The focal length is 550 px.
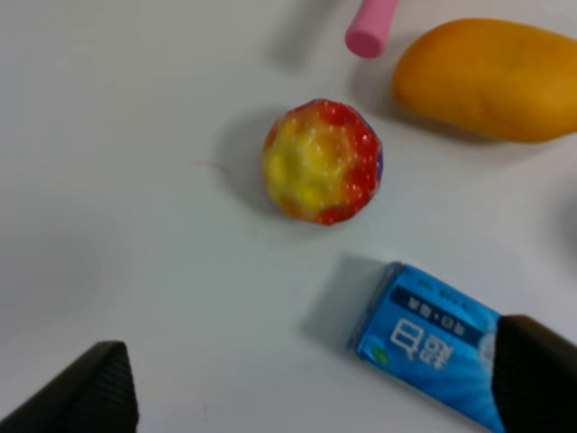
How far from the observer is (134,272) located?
0.983 feet

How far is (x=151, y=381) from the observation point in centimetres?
28.8

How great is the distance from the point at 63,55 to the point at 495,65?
0.24m

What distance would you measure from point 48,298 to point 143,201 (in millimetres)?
72

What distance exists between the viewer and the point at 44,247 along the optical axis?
1.000 ft

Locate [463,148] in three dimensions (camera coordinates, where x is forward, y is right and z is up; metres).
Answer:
(0.302, 0.097, 0.036)

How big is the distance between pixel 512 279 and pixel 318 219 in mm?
107

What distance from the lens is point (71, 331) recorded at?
0.969ft

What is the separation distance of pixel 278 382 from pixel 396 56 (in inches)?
7.52

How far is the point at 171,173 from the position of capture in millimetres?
309

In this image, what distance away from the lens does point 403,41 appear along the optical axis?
313mm

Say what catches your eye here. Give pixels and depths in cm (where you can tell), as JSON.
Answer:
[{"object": "bumpy ball", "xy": [320, 161], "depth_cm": 25.7}, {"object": "toothpaste box", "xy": [434, 339]}, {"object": "mango", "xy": [490, 80], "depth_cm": 26.0}]

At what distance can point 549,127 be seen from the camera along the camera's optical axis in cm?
26.2

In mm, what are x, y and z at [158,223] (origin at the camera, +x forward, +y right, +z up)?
(304, -71, -5)

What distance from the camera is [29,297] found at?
30.0 cm
